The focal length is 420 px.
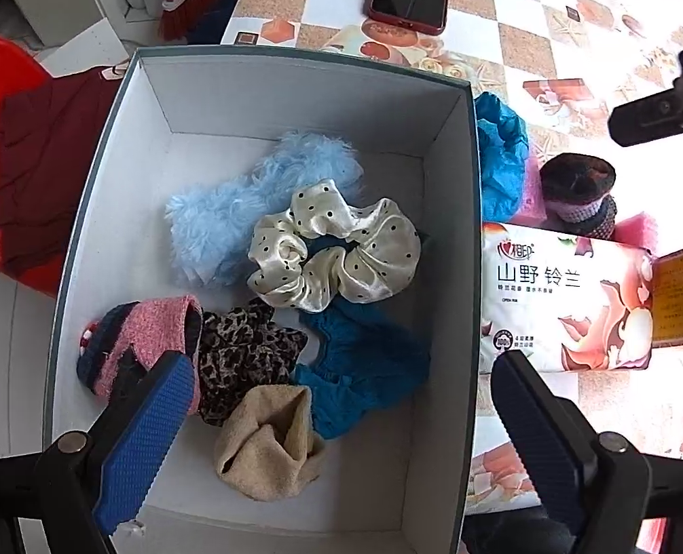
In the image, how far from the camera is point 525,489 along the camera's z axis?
0.894ft

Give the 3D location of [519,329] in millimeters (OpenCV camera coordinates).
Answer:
(107, 33, 234)

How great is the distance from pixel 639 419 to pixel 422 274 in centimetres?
25.3

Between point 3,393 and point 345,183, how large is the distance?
101.6cm

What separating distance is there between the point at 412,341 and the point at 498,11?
0.366 metres

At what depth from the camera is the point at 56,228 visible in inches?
20.31

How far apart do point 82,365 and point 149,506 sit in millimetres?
127

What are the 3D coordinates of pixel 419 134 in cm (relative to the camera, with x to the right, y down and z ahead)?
(5.6, -10.1, 28.1)

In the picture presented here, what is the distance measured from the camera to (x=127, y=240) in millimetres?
246

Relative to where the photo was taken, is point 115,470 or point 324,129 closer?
point 115,470

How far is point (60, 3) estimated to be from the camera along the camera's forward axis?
0.720 meters

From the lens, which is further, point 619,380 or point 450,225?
point 619,380

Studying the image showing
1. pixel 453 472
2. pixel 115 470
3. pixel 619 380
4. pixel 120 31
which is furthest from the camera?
pixel 120 31

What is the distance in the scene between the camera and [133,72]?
20.4 centimetres

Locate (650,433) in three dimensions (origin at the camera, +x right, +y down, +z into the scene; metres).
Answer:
(0.287, 0.154, 0.292)

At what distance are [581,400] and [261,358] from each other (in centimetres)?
25.7

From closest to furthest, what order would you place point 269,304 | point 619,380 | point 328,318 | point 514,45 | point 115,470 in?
point 115,470 → point 269,304 → point 328,318 → point 619,380 → point 514,45

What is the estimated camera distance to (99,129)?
52.9cm

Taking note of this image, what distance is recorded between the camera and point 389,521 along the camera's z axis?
25.6 centimetres

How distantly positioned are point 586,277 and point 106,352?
291 millimetres

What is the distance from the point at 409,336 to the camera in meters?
0.253

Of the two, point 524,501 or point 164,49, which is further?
point 524,501

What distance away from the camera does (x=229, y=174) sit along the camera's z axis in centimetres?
29.5
